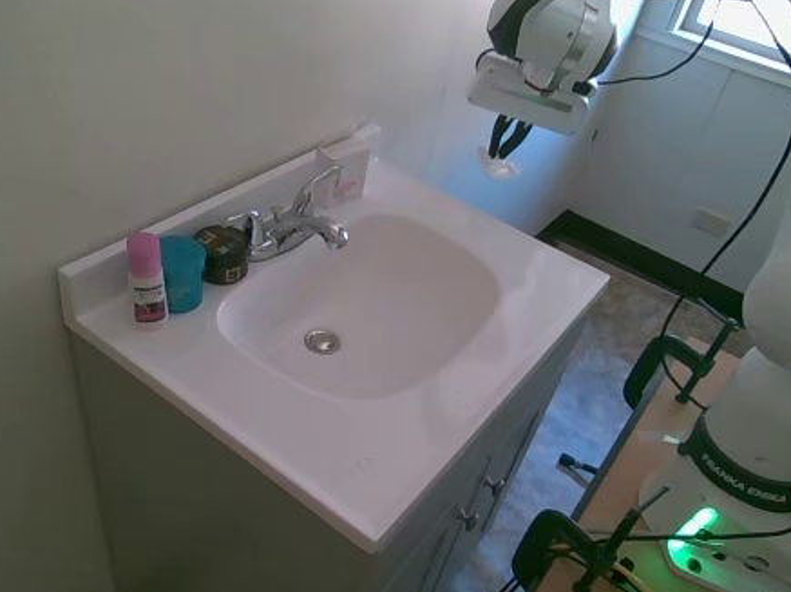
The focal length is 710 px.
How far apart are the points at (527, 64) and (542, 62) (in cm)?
2.1
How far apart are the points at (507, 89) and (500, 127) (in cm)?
7.1
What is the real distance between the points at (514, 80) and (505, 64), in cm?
2.9
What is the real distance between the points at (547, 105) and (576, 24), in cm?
20.6
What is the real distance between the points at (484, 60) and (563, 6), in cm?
17.9
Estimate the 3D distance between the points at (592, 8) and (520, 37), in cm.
11.1
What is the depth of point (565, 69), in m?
0.978
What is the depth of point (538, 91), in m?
1.112
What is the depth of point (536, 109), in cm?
114.9
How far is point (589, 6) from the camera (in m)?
0.958
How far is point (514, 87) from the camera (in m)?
1.127
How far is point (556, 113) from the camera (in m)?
1.152
